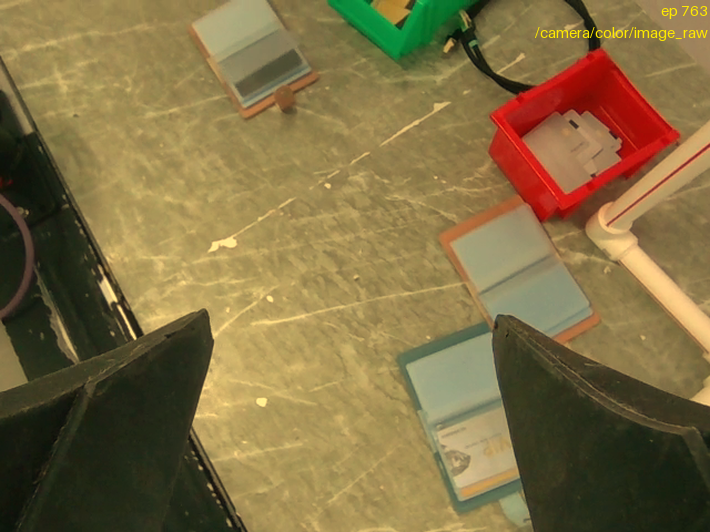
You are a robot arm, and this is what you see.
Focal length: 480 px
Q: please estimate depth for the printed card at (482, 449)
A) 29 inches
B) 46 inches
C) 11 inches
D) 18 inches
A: D) 18 inches
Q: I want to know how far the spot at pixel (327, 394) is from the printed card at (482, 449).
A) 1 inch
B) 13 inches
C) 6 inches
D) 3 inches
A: C) 6 inches
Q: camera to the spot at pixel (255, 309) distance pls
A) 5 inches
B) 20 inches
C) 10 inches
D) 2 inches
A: B) 20 inches
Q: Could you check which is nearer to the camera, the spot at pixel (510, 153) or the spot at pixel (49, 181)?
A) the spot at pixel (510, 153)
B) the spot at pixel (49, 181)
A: A) the spot at pixel (510, 153)
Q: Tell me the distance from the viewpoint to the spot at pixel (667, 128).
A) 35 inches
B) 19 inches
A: B) 19 inches
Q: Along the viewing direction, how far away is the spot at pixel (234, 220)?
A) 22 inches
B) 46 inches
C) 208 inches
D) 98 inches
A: A) 22 inches
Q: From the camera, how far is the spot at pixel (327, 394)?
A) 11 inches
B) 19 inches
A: B) 19 inches
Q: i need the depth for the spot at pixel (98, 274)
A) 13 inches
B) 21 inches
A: B) 21 inches
